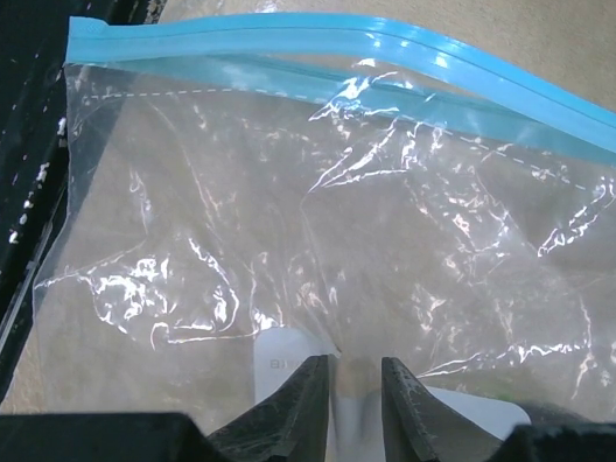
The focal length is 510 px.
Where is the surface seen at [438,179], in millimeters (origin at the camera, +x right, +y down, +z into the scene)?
(50, -20, 192)

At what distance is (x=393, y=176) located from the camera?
0.632ft

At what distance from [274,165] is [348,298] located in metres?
0.058

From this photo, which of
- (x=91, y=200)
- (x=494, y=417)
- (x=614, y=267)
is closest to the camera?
(x=494, y=417)

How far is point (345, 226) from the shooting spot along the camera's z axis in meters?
0.195

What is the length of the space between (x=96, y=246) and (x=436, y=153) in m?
0.136

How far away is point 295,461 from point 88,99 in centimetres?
17.0

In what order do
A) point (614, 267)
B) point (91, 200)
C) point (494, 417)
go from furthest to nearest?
point (91, 200) → point (614, 267) → point (494, 417)

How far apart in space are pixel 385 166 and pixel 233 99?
6.2 cm

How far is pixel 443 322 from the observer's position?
0.192 metres

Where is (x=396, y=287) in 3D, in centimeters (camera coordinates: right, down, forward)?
(3.4, 2.2, 19.3)

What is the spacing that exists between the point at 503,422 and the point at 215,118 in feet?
0.481

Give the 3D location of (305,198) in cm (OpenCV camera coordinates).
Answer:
(-0.1, -1.2, 19.6)

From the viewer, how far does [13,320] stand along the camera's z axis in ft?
0.680

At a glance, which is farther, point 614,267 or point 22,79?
point 22,79

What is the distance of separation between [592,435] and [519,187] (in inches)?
6.85

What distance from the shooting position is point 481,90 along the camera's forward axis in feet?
0.430

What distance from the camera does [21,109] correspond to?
0.207 meters

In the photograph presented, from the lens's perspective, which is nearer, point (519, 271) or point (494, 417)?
point (494, 417)

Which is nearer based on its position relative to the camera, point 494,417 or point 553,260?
point 494,417

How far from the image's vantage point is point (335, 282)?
19.4 cm

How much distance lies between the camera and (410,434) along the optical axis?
0.084 m

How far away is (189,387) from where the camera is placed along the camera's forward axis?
195mm
